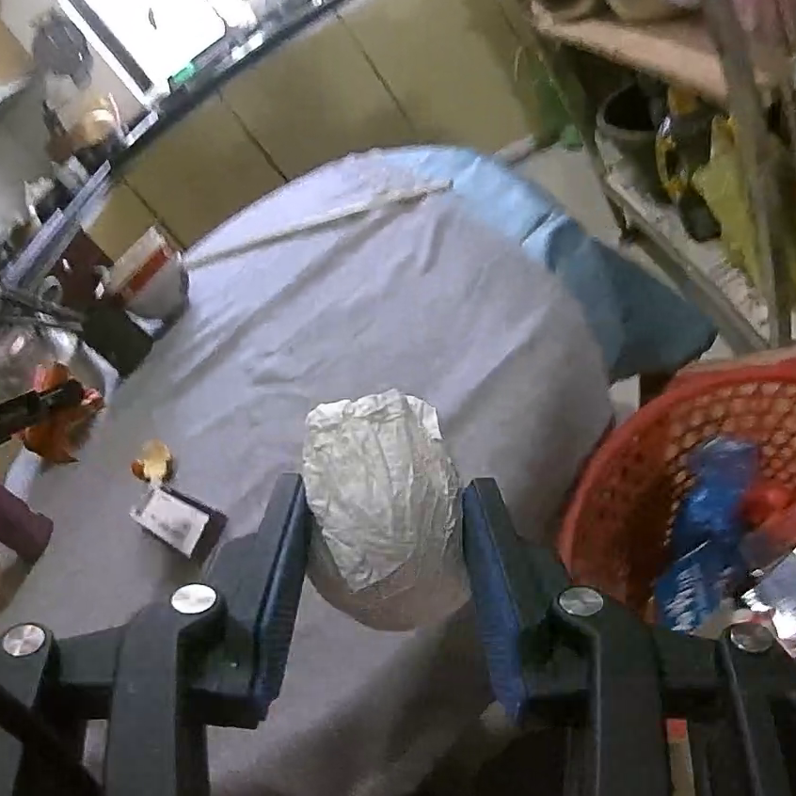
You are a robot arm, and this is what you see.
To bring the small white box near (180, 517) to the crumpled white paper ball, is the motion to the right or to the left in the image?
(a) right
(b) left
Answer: a
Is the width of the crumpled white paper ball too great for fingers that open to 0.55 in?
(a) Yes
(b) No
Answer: a
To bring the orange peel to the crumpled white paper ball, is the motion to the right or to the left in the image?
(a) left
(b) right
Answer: b
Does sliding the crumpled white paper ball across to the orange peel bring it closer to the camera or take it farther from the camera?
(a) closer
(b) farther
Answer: b
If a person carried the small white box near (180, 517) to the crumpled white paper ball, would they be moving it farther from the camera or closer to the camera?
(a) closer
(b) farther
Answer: a
